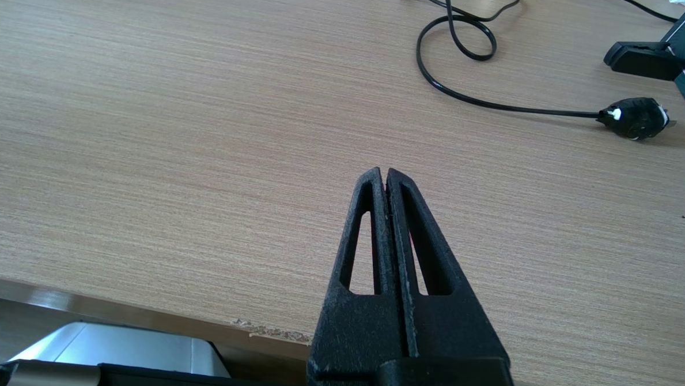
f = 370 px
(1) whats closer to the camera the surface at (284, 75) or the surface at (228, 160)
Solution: The surface at (228, 160)
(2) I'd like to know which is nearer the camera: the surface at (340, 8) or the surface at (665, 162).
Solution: The surface at (665, 162)
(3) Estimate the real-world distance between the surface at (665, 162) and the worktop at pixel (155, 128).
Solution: 0.383 metres
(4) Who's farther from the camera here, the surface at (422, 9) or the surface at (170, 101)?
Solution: The surface at (422, 9)
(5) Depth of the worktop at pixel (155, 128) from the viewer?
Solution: 0.262 metres
